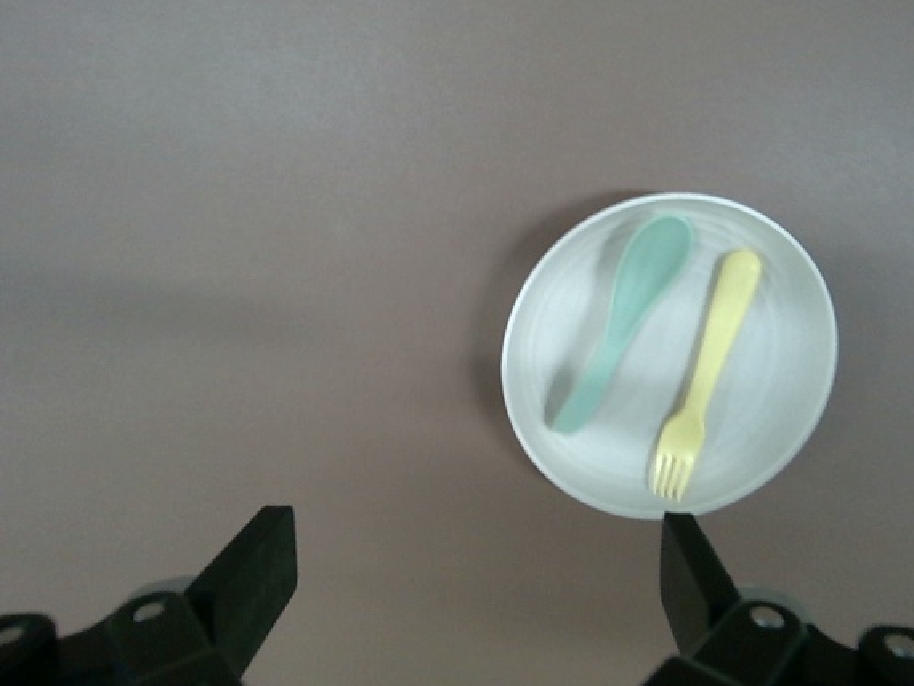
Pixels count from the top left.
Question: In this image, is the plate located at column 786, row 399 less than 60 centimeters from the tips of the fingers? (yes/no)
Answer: yes

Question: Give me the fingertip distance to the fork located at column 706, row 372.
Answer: 253 millimeters

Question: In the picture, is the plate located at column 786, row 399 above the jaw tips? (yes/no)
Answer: yes

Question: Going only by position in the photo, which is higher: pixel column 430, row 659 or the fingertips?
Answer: the fingertips

